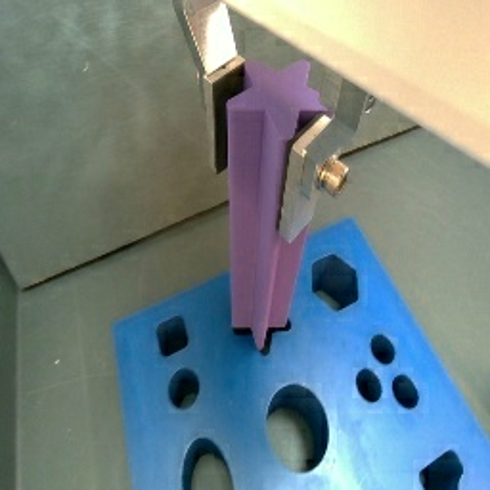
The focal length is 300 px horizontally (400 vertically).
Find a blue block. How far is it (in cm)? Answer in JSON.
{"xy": [381, 410], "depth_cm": 21.0}
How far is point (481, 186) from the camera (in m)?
0.382
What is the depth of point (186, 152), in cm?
33.3
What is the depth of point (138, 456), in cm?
19.6
